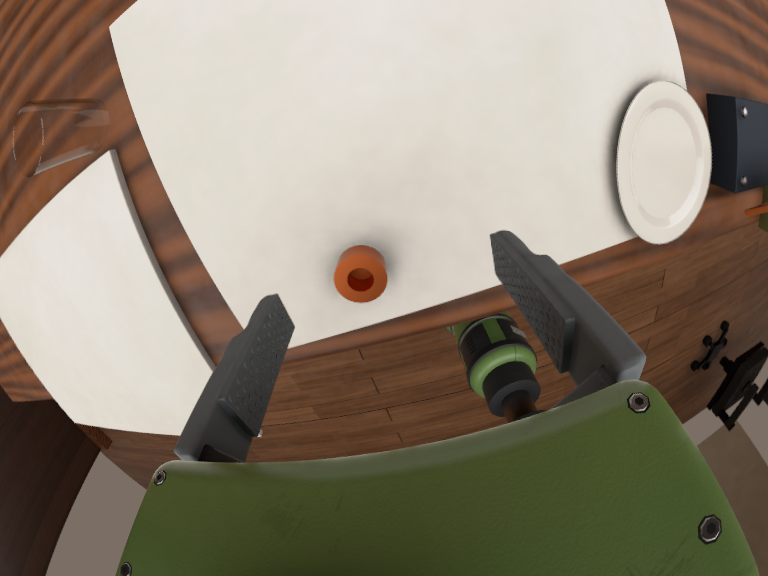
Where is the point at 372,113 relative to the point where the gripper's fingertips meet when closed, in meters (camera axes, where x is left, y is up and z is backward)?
(0.009, 0.129, -0.061)

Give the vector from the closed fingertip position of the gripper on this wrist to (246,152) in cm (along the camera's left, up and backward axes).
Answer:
(11.1, 10.7, -7.0)

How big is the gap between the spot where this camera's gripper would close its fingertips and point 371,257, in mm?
99

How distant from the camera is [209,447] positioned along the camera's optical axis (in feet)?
0.24

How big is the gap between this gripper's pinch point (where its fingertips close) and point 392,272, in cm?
12.8

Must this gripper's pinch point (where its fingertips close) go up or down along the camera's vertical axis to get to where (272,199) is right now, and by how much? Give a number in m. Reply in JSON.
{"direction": "up", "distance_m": 0.071}

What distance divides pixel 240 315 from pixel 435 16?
322 mm

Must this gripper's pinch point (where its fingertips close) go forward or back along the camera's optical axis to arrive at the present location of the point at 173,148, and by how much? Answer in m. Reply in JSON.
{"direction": "forward", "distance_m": 0.062}

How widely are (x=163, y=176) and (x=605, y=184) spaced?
41.1 cm

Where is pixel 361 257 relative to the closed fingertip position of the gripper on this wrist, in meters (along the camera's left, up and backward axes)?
(0.018, 0.022, -0.095)

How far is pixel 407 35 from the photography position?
0.18m

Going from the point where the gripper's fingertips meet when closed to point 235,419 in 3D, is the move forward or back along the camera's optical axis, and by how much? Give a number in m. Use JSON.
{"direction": "back", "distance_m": 0.054}

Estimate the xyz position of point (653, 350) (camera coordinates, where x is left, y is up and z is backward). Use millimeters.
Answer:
(-1736, -403, -1438)

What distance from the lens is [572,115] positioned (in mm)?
203

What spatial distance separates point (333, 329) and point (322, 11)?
0.932 feet

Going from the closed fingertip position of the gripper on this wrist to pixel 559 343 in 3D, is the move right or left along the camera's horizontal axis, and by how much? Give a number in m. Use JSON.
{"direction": "right", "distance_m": 0.051}

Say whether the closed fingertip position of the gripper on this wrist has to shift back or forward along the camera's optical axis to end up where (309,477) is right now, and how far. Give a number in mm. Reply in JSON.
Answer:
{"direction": "back", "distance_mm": 102}

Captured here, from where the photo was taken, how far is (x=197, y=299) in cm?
29.6

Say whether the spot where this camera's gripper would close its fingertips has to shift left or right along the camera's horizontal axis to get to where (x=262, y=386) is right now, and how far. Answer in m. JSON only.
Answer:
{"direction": "left", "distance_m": 0.048}

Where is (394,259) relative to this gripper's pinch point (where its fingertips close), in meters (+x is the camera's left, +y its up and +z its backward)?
(-0.008, 0.023, -0.121)
